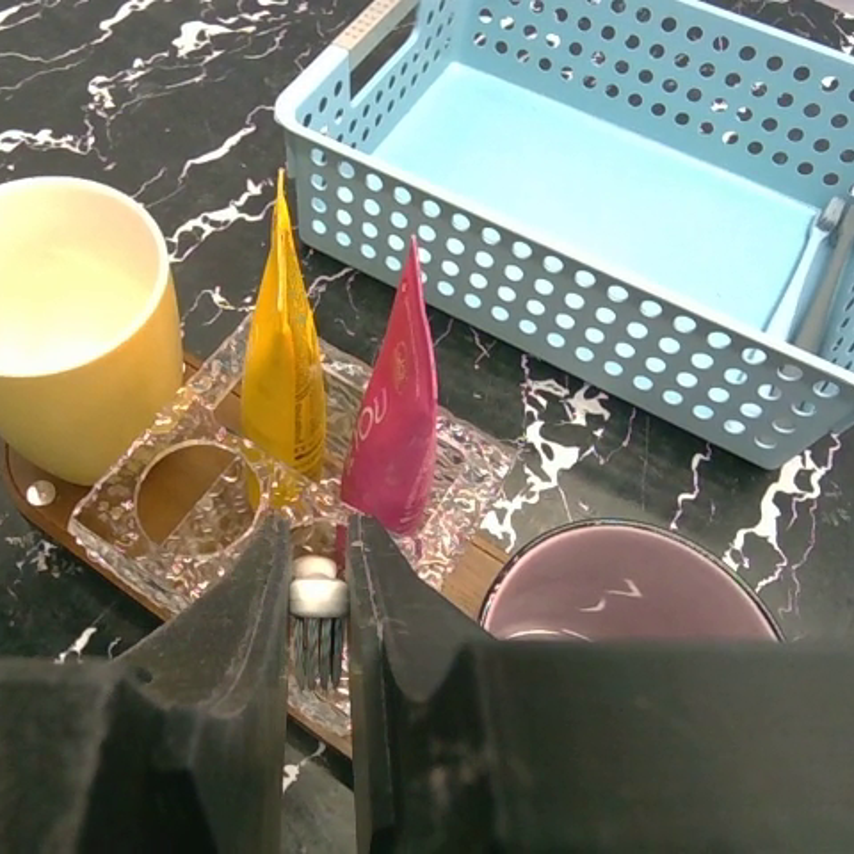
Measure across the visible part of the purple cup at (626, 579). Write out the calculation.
True span ≈ 7.0 cm
Opposite edges: (495, 581), (737, 578)
Span in the image = sqrt((737 - 495)^2 + (581 - 578)^2) = 242 px
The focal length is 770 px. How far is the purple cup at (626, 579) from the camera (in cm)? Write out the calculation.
Distance = focal length * true span / span in the image = 770 * 7.0 / 242 = 22.3 cm
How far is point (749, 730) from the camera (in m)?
0.032
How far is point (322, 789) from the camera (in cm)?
29.0
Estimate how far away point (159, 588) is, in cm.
22.2
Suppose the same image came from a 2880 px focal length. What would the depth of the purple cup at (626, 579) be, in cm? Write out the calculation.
Distance = focal length * true span / span in the image = 2880 * 7.0 / 242 = 83.3 cm
